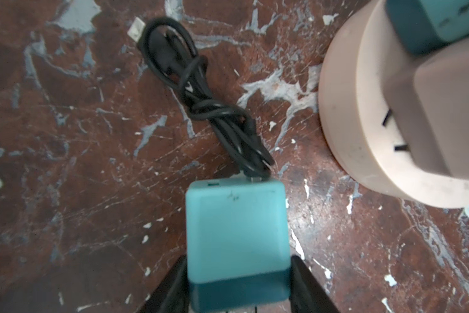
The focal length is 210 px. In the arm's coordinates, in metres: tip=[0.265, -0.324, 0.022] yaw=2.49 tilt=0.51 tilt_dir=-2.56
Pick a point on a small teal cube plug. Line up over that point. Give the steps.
Small teal cube plug: pixel (234, 229)
Where the gripper would land: (239, 267)
Offset right in the image: about -0.005 m
Offset up in the image: about 0.023 m
Image right, in the arm's axes = (cos(yaw), sin(yaw)) = (cos(2.49), sin(2.49)) = (-0.795, 0.606)
Image up, in the arm's axes = (-sin(yaw), cos(yaw)) = (-0.606, -0.795)
Move = offset right * image right + offset up * image up = -0.005 * (-0.795, 0.606) + 0.023 * (-0.606, -0.795) = (-0.010, -0.021) m
Target = tip + move = (0.265, -0.324) + (-0.010, -0.021) = (0.255, -0.345) m
Length of the move = sqrt((-0.010)^2 + (-0.021)^2) = 0.023 m
Lined up before moving (within 0.02 m)? 0.023 >= 0.02, so no
